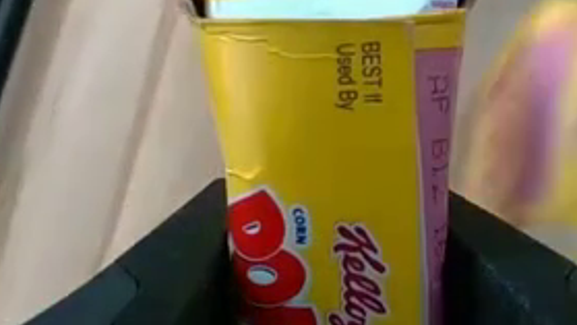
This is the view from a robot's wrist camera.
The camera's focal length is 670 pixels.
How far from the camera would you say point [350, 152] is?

7.5 cm

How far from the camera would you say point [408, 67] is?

7.3 cm

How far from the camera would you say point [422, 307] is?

8.0 cm

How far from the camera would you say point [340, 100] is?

7.4 cm

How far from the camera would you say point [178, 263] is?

7.5 cm

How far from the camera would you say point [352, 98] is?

7.4 cm

